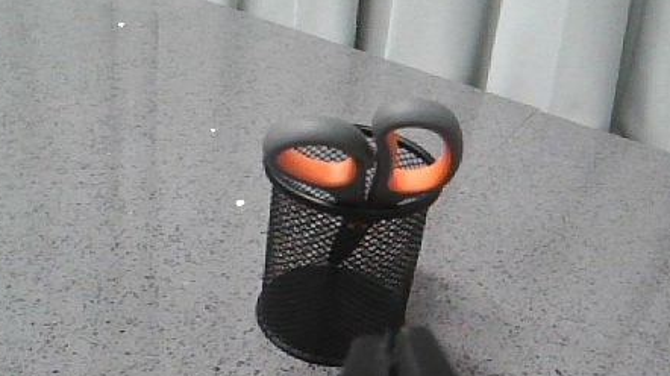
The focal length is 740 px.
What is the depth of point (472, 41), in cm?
76.6
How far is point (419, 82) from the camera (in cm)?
74.8
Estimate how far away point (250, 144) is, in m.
0.57
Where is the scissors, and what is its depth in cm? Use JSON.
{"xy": [300, 141], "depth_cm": 29.2}
